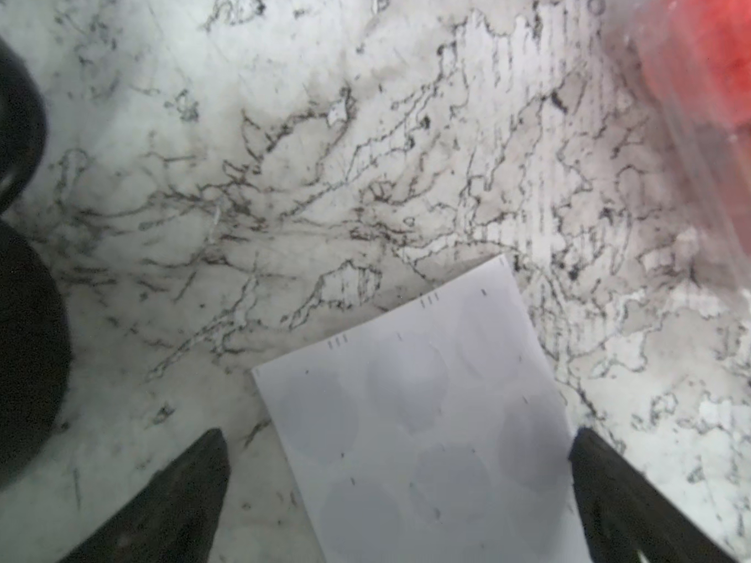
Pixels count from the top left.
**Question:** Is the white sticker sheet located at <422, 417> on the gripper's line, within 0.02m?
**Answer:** yes

